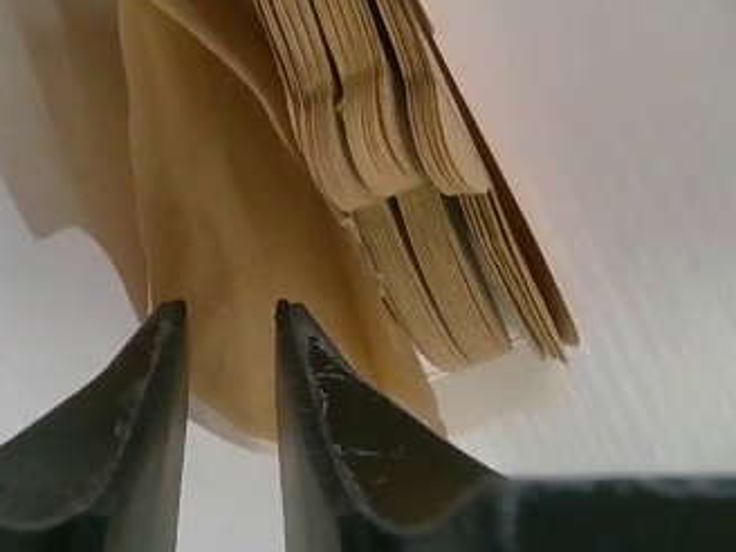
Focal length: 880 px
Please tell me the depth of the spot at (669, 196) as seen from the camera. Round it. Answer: ~9 in
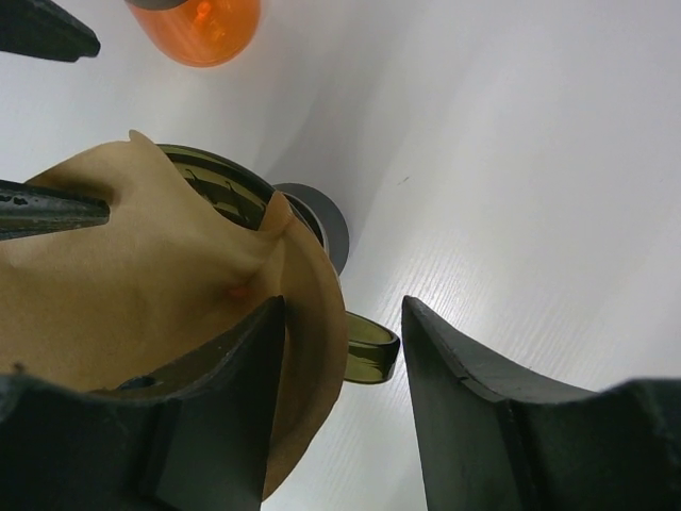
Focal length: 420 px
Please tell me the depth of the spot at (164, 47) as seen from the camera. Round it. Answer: ~12 in
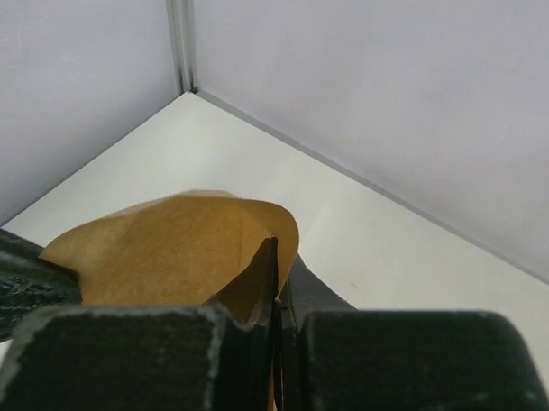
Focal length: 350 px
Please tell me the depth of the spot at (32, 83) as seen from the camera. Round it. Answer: ~18 in
